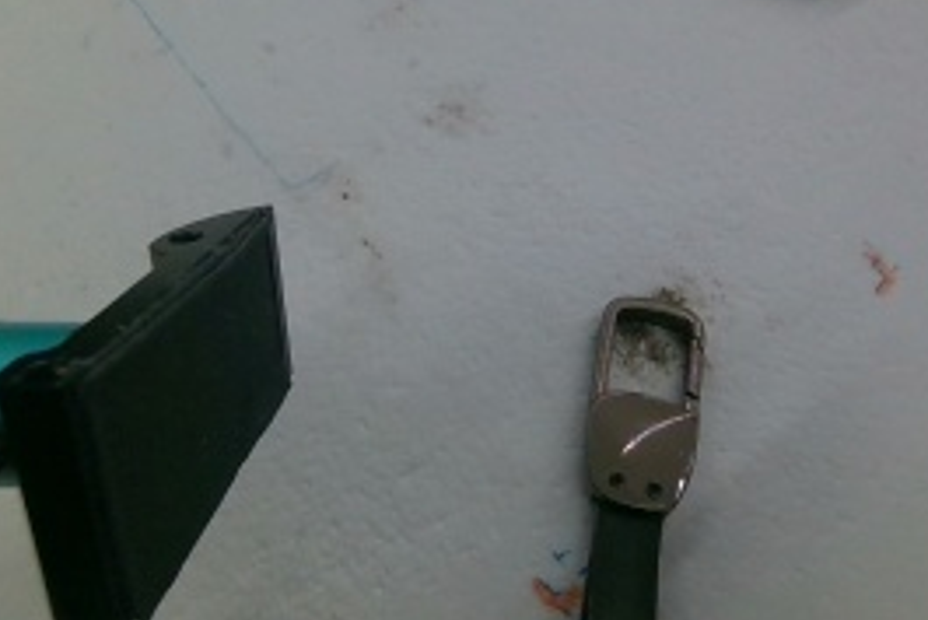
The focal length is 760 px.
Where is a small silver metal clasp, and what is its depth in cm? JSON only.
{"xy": [642, 425], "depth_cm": 14.0}
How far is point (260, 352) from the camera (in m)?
0.09
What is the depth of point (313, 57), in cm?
19.7
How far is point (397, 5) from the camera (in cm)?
20.9
